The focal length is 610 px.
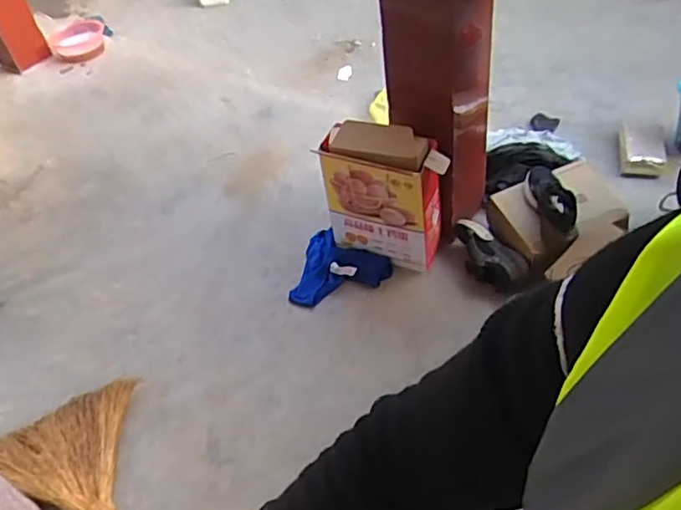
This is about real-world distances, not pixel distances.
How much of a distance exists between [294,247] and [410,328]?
2.140ft

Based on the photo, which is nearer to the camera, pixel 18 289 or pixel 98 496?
pixel 98 496

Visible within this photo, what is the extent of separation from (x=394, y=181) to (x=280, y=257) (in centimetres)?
69.8

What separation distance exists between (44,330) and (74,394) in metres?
0.335

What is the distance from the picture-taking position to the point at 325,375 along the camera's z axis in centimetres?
169.7

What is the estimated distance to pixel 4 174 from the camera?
8.417 ft

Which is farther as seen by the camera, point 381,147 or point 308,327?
point 308,327

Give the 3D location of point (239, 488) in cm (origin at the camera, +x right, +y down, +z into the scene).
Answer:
(-23.2, 53.8, 141.1)

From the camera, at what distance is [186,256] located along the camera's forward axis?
2079 millimetres

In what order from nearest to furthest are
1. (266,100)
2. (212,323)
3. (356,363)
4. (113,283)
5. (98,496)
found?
(98,496)
(356,363)
(212,323)
(113,283)
(266,100)

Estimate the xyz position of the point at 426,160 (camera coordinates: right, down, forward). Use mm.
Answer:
(220, -244, 1574)

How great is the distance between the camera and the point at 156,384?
1.689m

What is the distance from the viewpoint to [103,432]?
1.586m

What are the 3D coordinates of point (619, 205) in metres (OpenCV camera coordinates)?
(0.792, -0.141, 1.742)

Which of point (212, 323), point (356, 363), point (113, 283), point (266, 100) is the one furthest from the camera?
point (266, 100)

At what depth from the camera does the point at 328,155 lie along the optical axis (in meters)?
1.661

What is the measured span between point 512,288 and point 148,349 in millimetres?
1048

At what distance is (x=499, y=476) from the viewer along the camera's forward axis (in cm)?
32.8

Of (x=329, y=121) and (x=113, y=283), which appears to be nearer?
(x=113, y=283)

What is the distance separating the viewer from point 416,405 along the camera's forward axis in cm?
39.0

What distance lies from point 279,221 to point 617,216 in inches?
43.84

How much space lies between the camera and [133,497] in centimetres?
147.5

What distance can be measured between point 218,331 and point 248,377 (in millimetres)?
175
